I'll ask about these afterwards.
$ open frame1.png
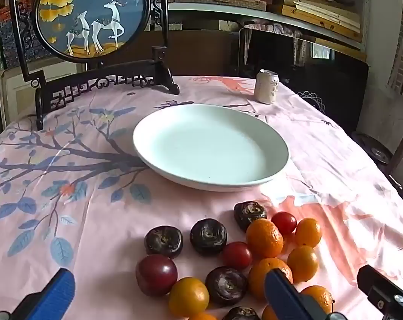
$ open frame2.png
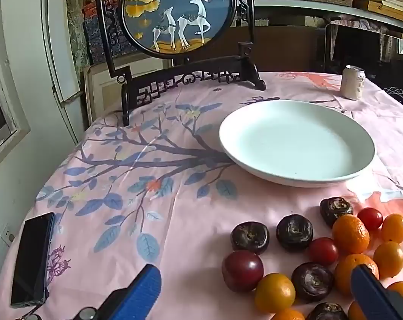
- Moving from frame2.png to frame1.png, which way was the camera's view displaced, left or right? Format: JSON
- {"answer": "right"}
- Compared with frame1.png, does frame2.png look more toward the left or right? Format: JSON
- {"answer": "left"}
